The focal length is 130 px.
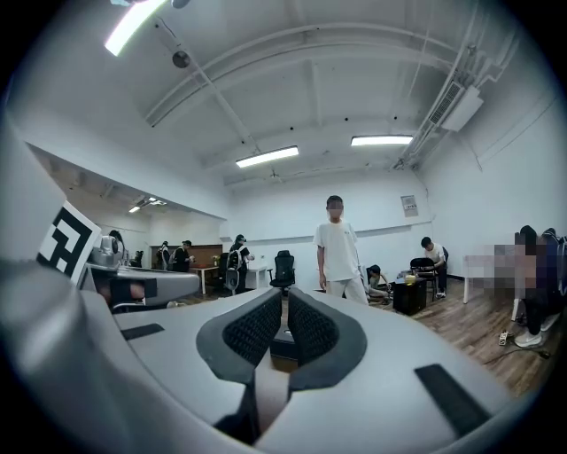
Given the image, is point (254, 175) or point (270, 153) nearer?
point (270, 153)

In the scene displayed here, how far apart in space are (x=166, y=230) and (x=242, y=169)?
5208mm

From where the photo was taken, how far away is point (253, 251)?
3958 mm

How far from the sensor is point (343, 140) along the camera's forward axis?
274.3cm

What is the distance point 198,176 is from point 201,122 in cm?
137.4

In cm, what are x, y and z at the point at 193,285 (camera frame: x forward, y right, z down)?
(13.1, -10.6, 7.5)

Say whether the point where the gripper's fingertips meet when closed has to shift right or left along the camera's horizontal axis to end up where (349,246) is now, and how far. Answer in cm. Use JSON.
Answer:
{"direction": "right", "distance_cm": 76.2}

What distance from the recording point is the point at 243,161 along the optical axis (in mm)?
2528

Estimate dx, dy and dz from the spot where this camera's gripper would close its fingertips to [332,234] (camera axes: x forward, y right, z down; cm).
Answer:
(141.1, 56.6, 9.9)

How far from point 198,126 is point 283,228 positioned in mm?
3223

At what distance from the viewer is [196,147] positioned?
2.716 m

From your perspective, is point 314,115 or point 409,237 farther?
point 409,237

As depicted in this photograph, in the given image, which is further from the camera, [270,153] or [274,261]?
[274,261]

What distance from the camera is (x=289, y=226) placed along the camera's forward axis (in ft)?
12.327

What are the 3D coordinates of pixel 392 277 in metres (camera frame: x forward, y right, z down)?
(2.786, 2.792, 1.437)

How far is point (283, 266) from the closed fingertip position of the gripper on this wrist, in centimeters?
350.5

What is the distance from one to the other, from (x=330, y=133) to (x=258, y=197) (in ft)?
8.911

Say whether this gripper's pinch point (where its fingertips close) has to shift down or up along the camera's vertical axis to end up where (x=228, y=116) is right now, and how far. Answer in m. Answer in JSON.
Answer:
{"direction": "up", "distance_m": 2.043}

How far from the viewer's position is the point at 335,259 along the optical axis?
1.449 meters

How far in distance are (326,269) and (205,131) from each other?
11.216 feet

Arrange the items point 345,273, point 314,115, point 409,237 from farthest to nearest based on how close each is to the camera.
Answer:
point 409,237, point 314,115, point 345,273

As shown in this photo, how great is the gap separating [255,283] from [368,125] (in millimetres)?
4897

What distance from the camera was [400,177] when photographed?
3074 mm

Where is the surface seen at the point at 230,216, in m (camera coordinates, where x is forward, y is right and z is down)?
(4.278, -1.787, -0.157)

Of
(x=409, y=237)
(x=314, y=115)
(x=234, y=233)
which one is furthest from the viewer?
(x=234, y=233)

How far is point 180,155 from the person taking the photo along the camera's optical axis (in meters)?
2.458

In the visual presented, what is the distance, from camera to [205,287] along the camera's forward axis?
387.4cm
